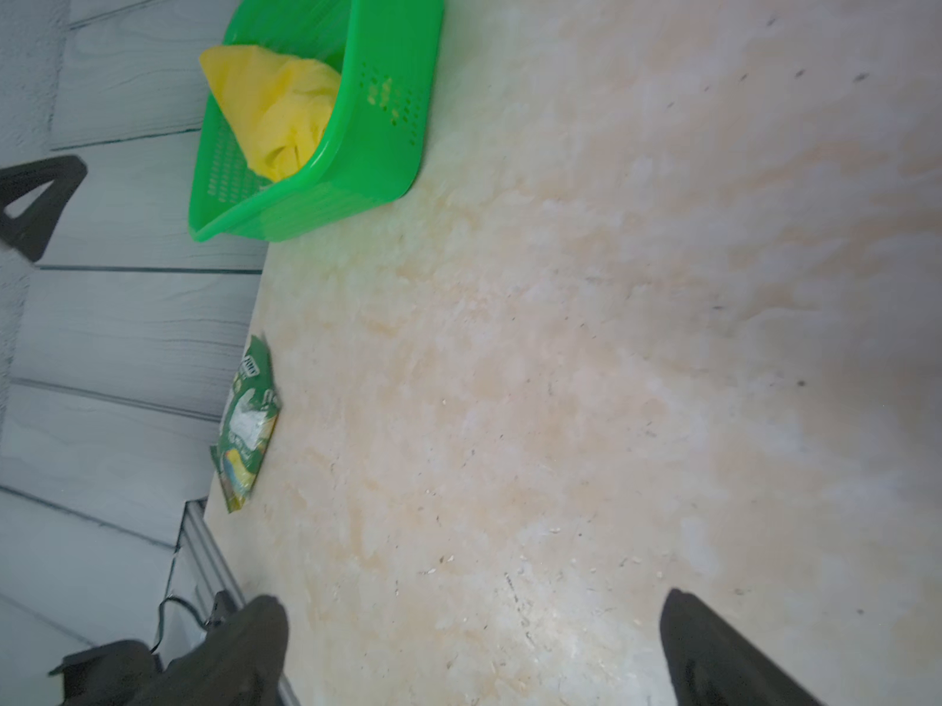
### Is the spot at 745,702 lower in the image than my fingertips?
Yes.

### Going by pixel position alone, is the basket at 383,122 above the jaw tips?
Yes.

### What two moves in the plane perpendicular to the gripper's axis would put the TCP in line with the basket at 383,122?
Left by 8.0 cm and up by 11.0 cm.

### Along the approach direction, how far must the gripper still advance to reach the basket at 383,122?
29.4 cm.

